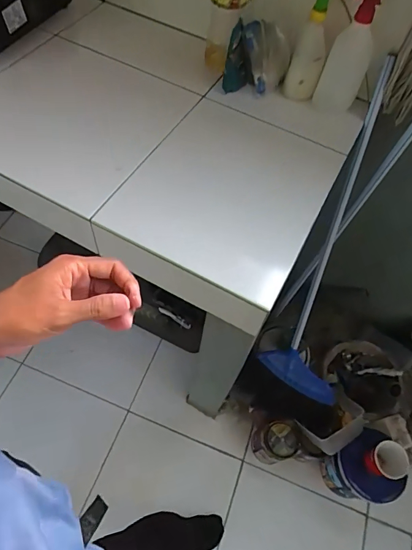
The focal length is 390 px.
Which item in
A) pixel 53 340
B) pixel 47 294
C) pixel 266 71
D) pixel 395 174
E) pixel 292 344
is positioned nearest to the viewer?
pixel 47 294

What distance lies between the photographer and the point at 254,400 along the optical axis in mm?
1240

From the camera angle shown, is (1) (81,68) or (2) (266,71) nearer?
(2) (266,71)

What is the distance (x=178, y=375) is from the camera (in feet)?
4.452

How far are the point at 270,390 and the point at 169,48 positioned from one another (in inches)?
38.88

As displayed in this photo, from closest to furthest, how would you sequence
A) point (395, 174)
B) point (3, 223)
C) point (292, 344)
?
point (395, 174) < point (292, 344) < point (3, 223)

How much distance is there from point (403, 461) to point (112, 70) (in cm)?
120.6

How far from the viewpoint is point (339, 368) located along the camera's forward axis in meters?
1.318

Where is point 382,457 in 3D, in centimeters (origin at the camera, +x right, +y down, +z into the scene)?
(45.7, 47.0, 104.8)

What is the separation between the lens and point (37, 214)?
30.53 inches

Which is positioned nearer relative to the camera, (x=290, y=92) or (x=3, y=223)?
(x=290, y=92)

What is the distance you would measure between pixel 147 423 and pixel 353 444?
625mm

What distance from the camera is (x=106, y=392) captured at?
1.338m

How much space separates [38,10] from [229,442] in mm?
1290

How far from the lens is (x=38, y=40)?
880 mm

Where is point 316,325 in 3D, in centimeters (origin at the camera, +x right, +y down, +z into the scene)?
(42.0, 19.0, 152.2)

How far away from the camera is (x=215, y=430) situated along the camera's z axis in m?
1.286

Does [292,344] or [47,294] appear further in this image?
[292,344]

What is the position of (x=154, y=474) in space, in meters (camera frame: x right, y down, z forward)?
(-0.151, 0.584, 1.170)

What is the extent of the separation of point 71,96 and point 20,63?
0.135 metres

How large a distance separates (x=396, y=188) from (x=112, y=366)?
1035 mm

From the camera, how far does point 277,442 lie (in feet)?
3.879

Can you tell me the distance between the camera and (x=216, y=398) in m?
1.303
